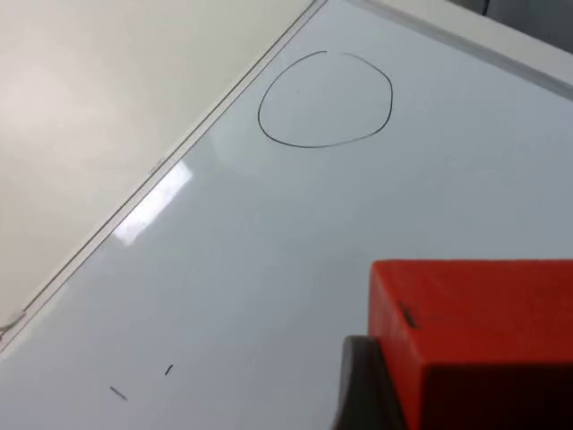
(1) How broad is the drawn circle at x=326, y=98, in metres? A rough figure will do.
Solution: Close to 0.13 m.
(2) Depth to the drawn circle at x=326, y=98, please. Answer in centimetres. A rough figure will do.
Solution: Approximately 54 cm.
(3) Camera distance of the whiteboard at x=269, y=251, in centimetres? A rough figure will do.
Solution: 47 cm from the camera.
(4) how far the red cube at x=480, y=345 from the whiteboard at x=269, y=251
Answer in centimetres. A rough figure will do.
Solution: Looks like 39 cm.
